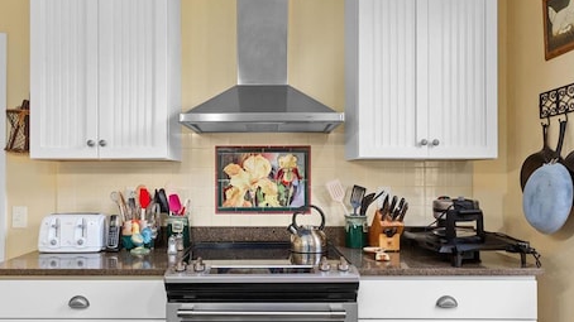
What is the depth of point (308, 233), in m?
2.227
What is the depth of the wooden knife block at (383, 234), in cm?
241.0
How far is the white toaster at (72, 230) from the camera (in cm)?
236.3
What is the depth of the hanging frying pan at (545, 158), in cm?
223.2
